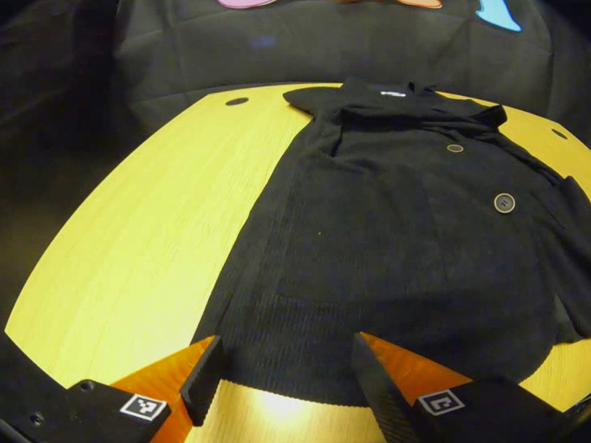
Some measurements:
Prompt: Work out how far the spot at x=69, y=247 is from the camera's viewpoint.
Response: 20.5 cm

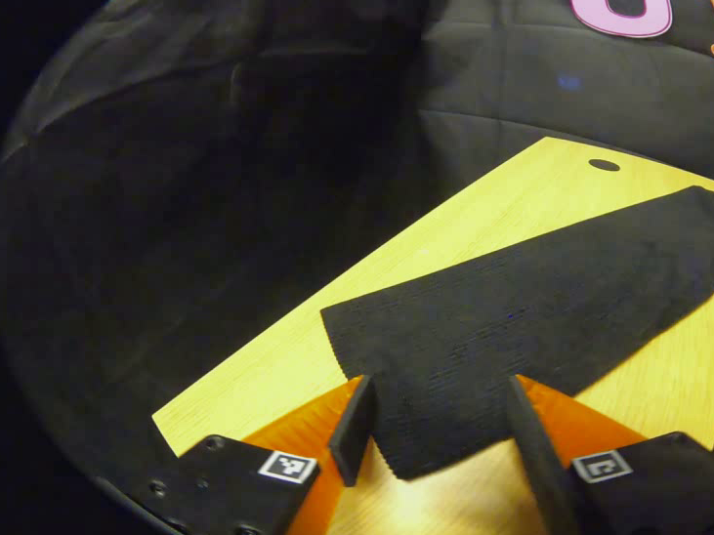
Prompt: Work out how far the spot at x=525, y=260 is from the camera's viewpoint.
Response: 18.2 cm

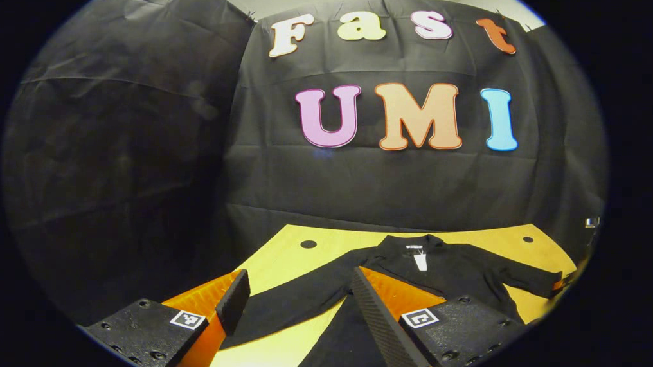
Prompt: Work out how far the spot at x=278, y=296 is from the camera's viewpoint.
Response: 35.7 cm

